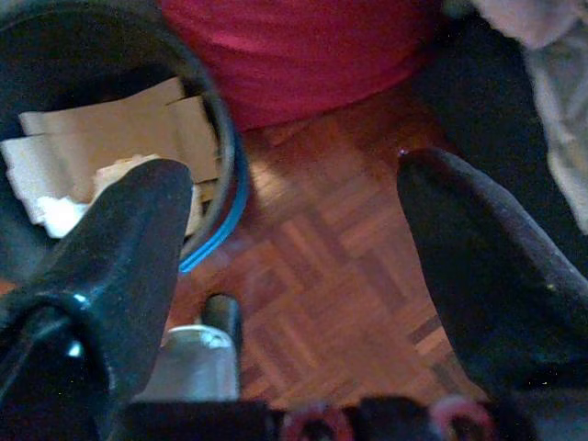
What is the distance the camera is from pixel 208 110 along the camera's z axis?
435 millimetres

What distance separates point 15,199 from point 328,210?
1.497ft

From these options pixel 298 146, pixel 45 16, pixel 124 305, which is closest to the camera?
pixel 124 305

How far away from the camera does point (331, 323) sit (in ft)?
2.19

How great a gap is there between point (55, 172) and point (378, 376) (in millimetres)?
609

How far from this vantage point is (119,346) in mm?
61

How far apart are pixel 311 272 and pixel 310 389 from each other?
0.21 metres

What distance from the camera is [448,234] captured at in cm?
7.6

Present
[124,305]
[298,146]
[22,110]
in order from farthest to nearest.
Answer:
1. [298,146]
2. [22,110]
3. [124,305]

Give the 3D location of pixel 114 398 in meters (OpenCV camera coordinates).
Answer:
(-0.030, 0.030, 0.063)

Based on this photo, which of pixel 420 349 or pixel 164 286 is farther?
pixel 420 349

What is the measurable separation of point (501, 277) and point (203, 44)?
407 mm

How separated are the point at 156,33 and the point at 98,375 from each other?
427 millimetres

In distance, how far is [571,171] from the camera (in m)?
0.44

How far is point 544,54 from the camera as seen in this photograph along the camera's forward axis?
1.273 feet

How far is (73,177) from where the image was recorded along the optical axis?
0.50 m

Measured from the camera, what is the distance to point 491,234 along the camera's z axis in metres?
0.07

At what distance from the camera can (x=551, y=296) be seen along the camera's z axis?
5.6 cm

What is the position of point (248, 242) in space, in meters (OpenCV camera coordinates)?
(-0.075, 0.042, 0.654)

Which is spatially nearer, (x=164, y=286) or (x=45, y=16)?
(x=164, y=286)

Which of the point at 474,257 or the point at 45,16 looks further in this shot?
the point at 45,16

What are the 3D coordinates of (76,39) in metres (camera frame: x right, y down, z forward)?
(-0.232, -0.194, 0.403)
